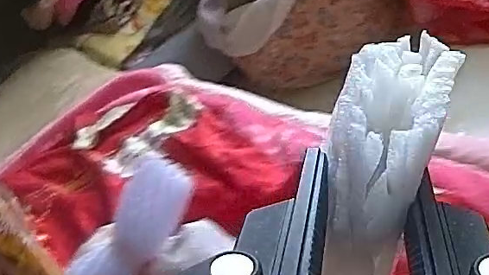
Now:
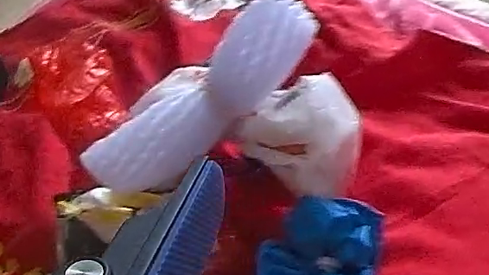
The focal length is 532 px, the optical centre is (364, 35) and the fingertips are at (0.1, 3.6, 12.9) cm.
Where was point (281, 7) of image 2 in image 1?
[159, 170]
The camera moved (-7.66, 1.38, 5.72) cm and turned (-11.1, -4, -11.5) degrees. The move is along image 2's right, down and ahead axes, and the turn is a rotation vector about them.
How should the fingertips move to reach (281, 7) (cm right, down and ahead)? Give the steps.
Match in image 1: (159, 170)
Lens distortion: too large to triangulate
Depth by eye ≈ 28.5 cm
Right of the camera = (x − centre x) × depth ÷ focal length = (281 − 364) × 28.5 ÷ 532 = -4.4 cm
Down from the camera = (y − centre y) × depth ÷ focal length = (7 − 35) × 28.5 ÷ 532 = -1.5 cm
Offset = (right, down, depth) − fingertips = (-4.4, -1.5, 28.5) − (0.1, 3.6, 12.9) = (-4.5, -5.1, 15.6) cm
Would closing now pinch that exact spot? no
